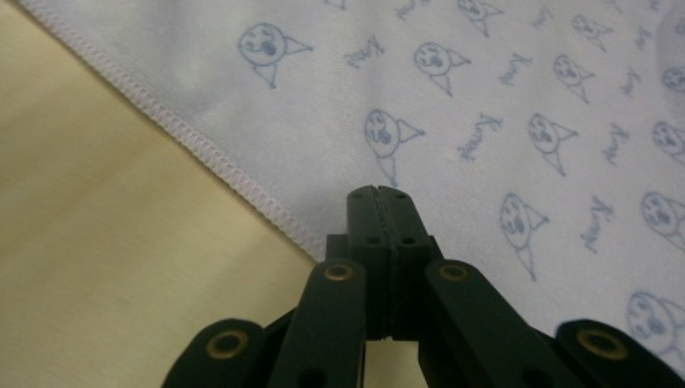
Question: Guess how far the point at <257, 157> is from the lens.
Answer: About 11.8 centimeters from the camera.

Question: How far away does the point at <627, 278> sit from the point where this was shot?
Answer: Estimated at 16.4 centimeters.

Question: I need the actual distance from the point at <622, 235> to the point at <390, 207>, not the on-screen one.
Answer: About 15.1 centimeters apart.

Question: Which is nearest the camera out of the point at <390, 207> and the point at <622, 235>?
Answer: That's the point at <390, 207>.

